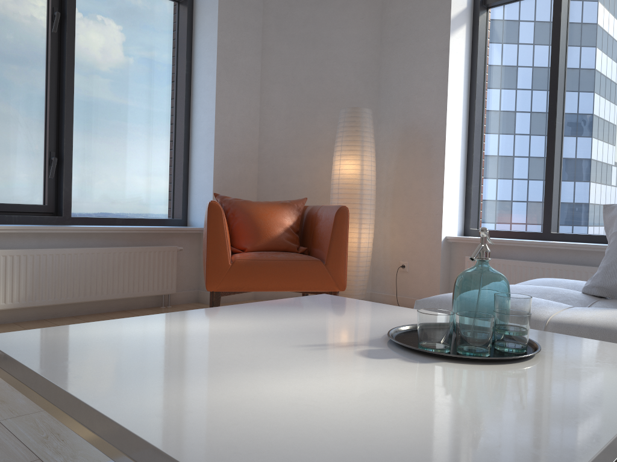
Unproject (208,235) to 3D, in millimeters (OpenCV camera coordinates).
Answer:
(-582, 26, 3120)

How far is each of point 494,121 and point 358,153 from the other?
1.19 m

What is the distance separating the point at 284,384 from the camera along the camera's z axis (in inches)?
34.4

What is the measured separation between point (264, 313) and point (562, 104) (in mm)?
3302

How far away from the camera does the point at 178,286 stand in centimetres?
415

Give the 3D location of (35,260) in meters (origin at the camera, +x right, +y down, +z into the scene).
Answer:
(-1.68, 0.18, 3.29)

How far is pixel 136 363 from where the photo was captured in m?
0.97

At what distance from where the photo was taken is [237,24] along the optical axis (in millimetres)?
4265

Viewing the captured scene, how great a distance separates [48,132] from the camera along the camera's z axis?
12.1 feet

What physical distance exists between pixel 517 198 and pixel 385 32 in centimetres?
173

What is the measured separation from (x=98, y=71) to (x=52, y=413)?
3616 mm

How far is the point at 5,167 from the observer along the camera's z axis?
139 inches

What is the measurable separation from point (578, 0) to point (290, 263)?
9.24ft

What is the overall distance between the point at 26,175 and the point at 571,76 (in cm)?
389

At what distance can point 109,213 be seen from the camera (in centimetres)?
406

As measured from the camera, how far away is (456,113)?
4.14m

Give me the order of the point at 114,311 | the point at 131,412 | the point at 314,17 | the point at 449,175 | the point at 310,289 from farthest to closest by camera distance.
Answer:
the point at 314,17
the point at 449,175
the point at 114,311
the point at 310,289
the point at 131,412

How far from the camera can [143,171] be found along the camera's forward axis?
424 cm

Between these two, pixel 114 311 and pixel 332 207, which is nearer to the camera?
pixel 332 207

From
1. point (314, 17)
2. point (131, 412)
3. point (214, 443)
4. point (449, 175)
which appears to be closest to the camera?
point (214, 443)

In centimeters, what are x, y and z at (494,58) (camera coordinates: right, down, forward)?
(149, -138, 426)

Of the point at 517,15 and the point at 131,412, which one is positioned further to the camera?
the point at 517,15

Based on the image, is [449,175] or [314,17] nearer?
[449,175]
